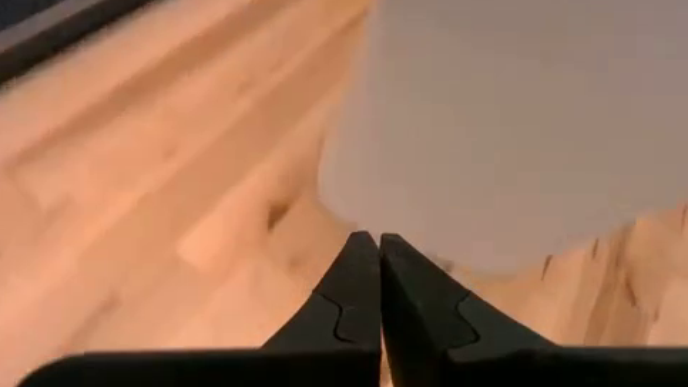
What's the distance to the surface at [26, 373] from the camera position in m? No need to be exact. Use a full sentence. Answer: The surface at [26, 373] appears at a camera distance of 0.27 m.
What is the Euclidean distance between the surface at [462, 290] and the surface at [175, 276] in m? No need to be exact. Use a full sentence. Answer: The distance of the surface at [462, 290] from the surface at [175, 276] is about 0.28 m.
So is the surface at [275, 308] further from the camera than 0.61 m, would you say? Answer: No
As seen in the photo, which lies farther from the camera: the surface at [114, 142] or the surface at [240, 50]? Use a full sentence. Answer: For the surface at [114, 142] versus the surface at [240, 50], the deeper object is the surface at [240, 50].
